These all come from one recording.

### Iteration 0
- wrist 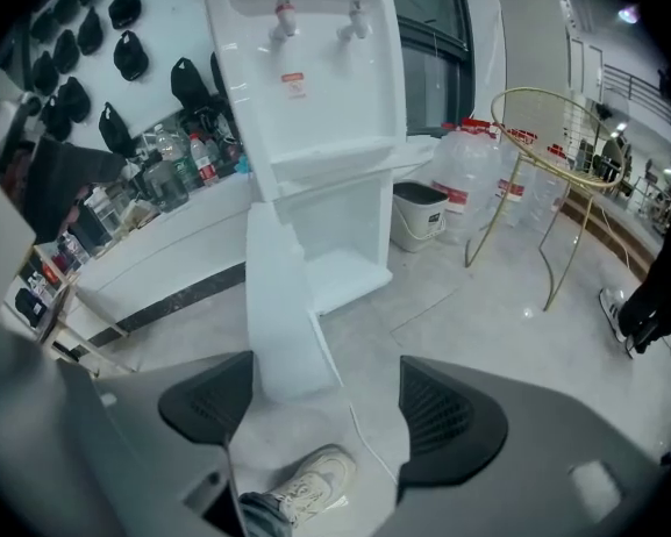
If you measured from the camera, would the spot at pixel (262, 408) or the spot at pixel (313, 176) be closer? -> The nearer one is the spot at pixel (313, 176).
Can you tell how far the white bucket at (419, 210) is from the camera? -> The white bucket at (419, 210) sits about 57.2 centimeters away.
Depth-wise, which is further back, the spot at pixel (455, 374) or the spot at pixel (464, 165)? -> It would be the spot at pixel (464, 165).

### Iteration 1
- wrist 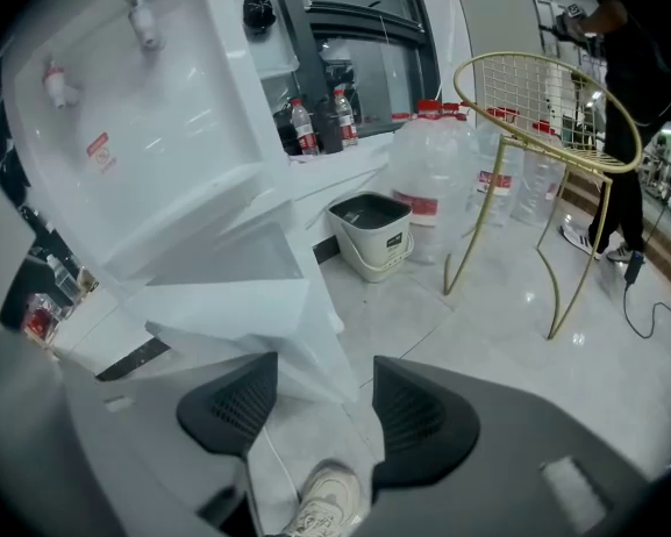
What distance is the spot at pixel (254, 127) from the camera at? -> It's about 15.0 centimeters away.
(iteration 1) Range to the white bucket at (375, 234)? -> About 44.9 centimeters from the camera.
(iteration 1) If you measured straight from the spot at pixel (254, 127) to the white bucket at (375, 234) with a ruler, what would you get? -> Around 35.9 centimeters.
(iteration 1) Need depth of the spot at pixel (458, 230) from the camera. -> 55.8 centimeters, roughly.
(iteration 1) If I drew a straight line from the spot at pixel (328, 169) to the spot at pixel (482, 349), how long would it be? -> That's roughly 70.8 centimeters.
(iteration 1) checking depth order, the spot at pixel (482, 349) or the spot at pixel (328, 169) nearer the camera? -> The spot at pixel (482, 349) is nearer.
